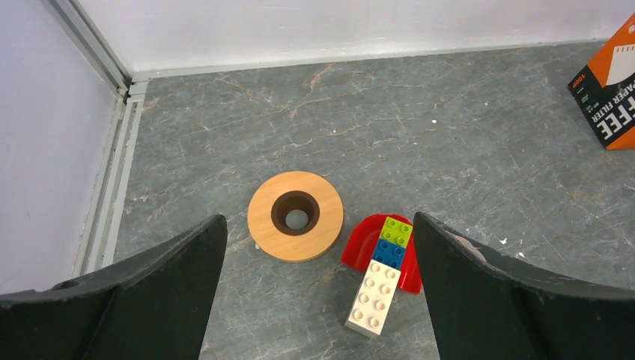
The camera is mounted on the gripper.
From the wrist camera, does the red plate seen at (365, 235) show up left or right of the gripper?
Right.
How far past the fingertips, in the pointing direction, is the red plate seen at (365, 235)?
Approx. 118 millimeters.
